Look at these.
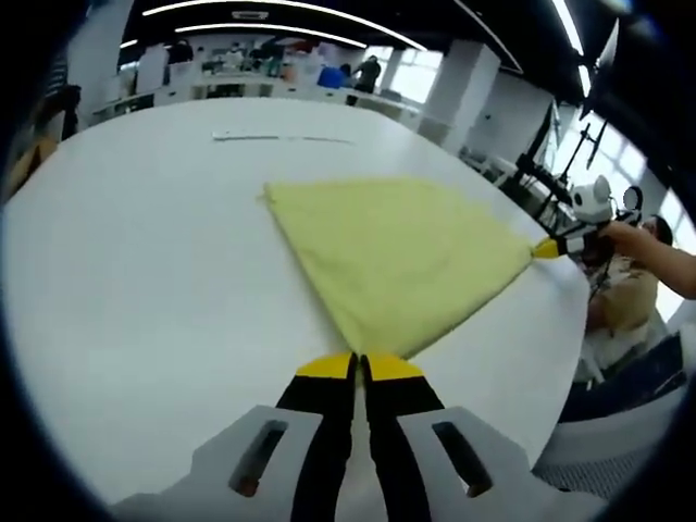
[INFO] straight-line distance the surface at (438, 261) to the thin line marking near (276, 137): 35.7 centimetres.
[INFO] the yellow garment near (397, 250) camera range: 21.5 centimetres.
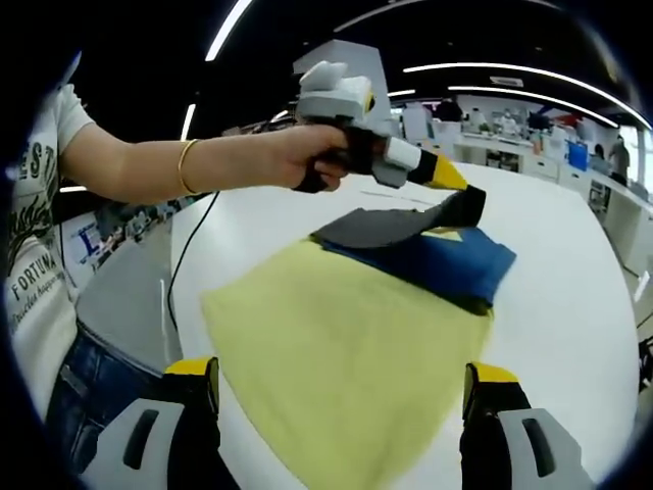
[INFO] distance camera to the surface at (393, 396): 15.4 centimetres.
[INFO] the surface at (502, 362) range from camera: 14.4 centimetres.
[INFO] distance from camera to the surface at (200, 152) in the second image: 15.3 centimetres.
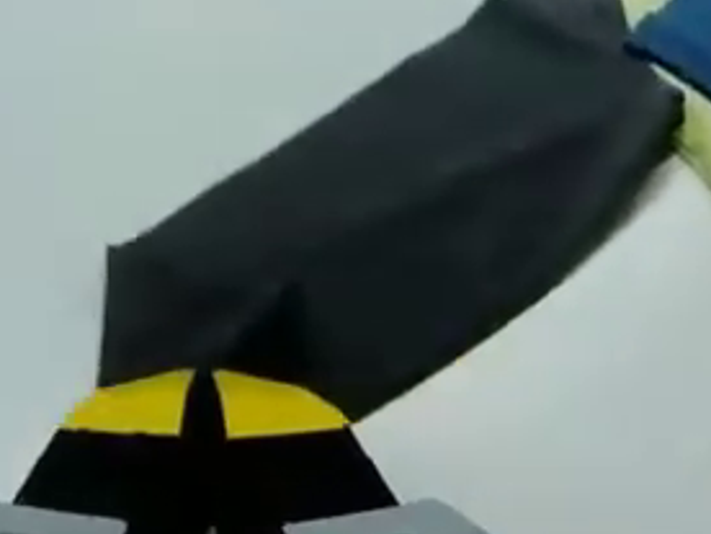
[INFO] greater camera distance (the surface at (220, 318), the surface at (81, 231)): The surface at (81, 231).
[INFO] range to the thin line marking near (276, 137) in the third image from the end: 37.1 centimetres.
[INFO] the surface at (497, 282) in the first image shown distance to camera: 23.4 centimetres.
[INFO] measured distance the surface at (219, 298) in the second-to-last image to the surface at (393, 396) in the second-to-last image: 29.6 centimetres.
